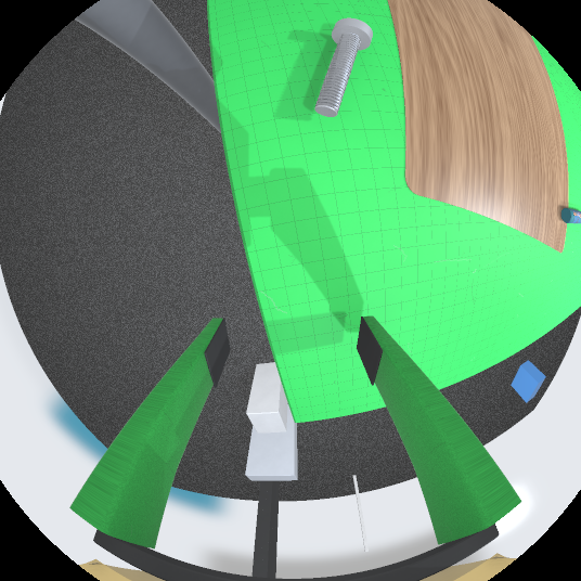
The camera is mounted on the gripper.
| 3D dist the spot at pixel (233, 275) to the bolt at pixel (341, 63) | 104.9 cm |
| 3D dist the spot at pixel (59, 296) to the spot at pixel (173, 263) | 145.5 cm |
| 3D dist the spot at pixel (160, 331) to the spot at pixel (203, 141) | 112.4 cm |
